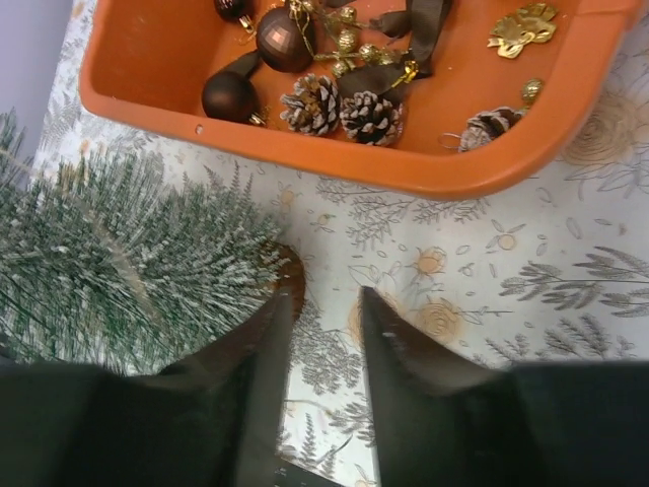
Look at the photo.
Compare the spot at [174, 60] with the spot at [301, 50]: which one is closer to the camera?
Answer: the spot at [301, 50]
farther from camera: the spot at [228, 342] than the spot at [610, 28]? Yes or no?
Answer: no
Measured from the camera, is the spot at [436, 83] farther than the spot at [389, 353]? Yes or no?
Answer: yes
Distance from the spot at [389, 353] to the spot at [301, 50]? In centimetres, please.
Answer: 28.3 cm
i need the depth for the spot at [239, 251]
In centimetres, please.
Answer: 22.9 cm
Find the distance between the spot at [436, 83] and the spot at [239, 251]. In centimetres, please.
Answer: 17.0 cm
